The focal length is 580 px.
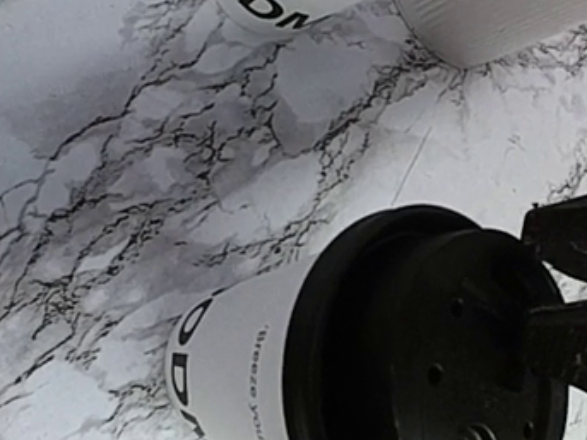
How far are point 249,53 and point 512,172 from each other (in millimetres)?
195

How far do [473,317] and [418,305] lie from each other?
0.02 m

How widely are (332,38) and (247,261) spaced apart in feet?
0.41

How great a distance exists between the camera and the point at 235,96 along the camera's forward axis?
24.8 cm

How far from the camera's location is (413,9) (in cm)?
30.9

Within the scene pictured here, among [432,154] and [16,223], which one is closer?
[16,223]

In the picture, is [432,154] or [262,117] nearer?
[262,117]

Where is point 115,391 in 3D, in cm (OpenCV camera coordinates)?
(-6.6, 6.2, 20.0)

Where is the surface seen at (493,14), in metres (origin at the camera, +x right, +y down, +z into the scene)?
(0.105, -0.111, 0.284)

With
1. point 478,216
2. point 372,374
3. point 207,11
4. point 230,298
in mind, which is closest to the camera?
point 372,374

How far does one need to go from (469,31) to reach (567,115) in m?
0.16

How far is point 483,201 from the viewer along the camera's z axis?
0.33 m

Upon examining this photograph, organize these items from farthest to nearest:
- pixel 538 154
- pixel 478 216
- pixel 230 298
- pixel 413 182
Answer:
pixel 538 154, pixel 478 216, pixel 413 182, pixel 230 298

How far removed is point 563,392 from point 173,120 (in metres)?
0.17

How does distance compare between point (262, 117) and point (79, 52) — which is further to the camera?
point (262, 117)

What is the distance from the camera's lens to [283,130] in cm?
25.9

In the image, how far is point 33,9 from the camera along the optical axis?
20.2cm

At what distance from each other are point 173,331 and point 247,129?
9.2 cm

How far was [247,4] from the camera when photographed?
0.775 ft

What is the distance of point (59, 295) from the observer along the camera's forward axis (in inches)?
7.66

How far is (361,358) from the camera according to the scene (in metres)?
0.11

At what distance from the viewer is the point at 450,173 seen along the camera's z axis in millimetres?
318

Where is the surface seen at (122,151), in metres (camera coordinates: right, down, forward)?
(-0.066, -0.026, 0.216)
